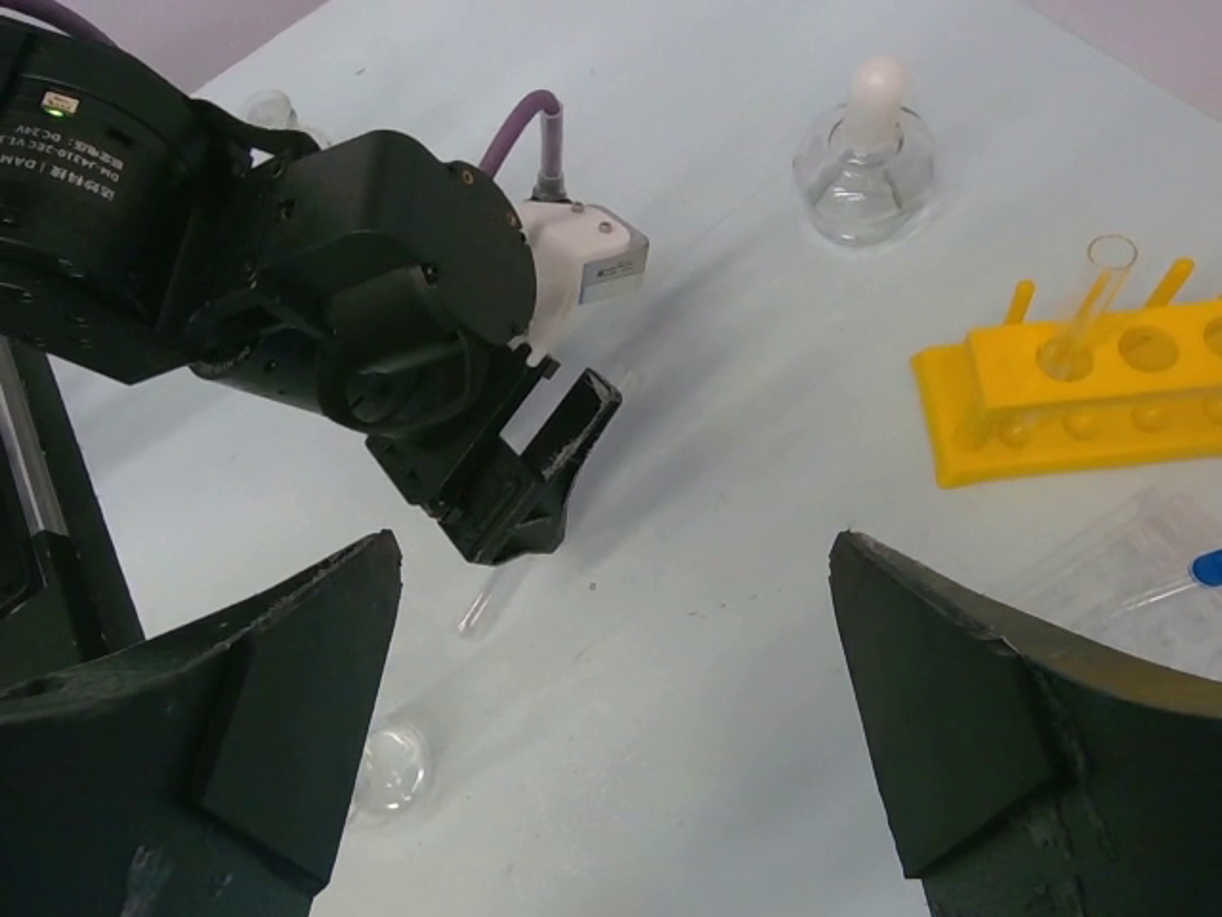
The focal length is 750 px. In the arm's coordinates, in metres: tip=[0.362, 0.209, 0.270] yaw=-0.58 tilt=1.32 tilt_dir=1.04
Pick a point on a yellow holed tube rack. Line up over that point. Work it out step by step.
Yellow holed tube rack: pixel (1012, 411)
Spot straight below the gripper: (712, 701)
Offset right in the picture ≈ 0.139 m
Offset up in the picture ≈ 0.102 m
Picture right, in the arm's axes = (cos(yaw), sin(yaw)) = (cos(-0.58), sin(-0.58)) = (0.836, -0.548)
Picture up, in the arm's axes = (-sin(yaw), cos(yaw)) = (0.548, 0.836)
Move = offset right × picture right + offset up × picture up = 0.139 × (0.836, -0.548) + 0.102 × (0.548, 0.836) = (0.172, 0.009) m
Goal = tip + move = (0.362, 0.209) + (0.172, 0.009) = (0.534, 0.218) m
Length of the move = √(0.172² + 0.009²) = 0.172 m
Already lined up (within 0.02 m)? 0.172 ≥ 0.02, so no
